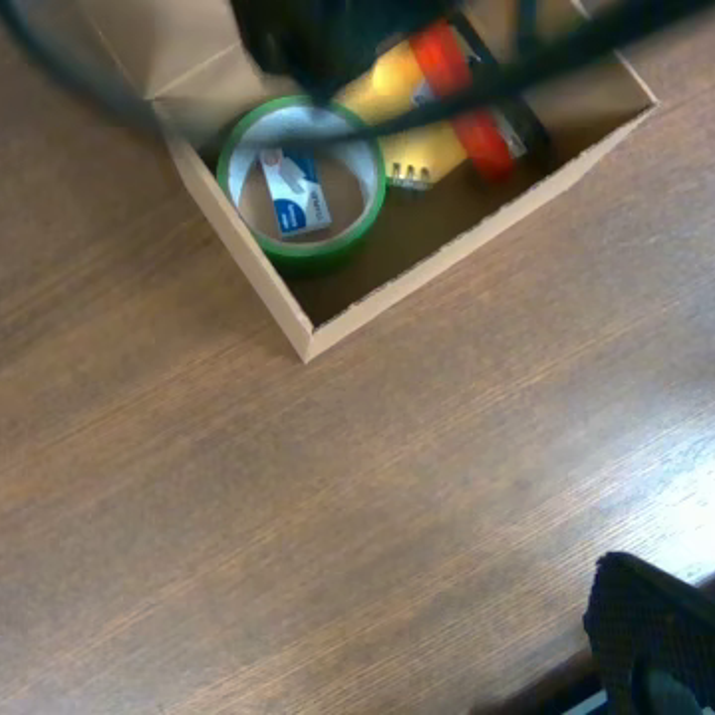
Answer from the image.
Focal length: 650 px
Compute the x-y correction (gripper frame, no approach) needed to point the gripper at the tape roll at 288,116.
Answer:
0.1 in to the right, 1.4 in up
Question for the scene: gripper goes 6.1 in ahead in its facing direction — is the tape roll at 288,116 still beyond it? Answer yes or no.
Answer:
yes
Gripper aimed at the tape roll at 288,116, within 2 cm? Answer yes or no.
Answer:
no
